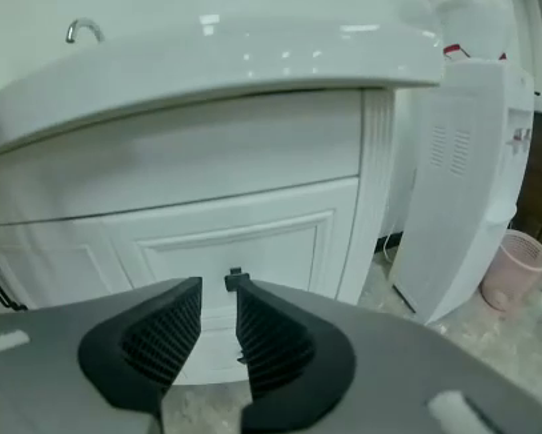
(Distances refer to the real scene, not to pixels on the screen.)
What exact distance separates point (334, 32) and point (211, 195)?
16.5 centimetres

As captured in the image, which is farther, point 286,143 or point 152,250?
point 152,250

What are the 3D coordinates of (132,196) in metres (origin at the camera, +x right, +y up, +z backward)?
(-0.127, 0.016, -0.157)

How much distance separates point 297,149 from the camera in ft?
0.585

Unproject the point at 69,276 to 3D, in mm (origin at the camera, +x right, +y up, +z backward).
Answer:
(-256, -93, -184)

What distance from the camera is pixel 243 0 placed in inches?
15.43

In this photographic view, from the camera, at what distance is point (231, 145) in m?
0.159

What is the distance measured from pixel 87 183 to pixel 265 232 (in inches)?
7.46

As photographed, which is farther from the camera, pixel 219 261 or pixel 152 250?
pixel 219 261

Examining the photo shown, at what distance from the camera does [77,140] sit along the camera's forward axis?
114 mm

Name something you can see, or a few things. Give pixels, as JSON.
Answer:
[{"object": "pink bin", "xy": [514, 269]}, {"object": "small dark knob", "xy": [237, 280]}]

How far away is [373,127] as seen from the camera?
0.191m

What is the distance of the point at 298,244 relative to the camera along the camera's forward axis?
24.5 cm

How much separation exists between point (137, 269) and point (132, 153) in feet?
0.478

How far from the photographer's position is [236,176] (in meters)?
0.175

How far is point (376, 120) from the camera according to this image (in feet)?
0.616

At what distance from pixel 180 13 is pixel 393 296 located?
1336mm

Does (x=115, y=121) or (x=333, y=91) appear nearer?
(x=115, y=121)
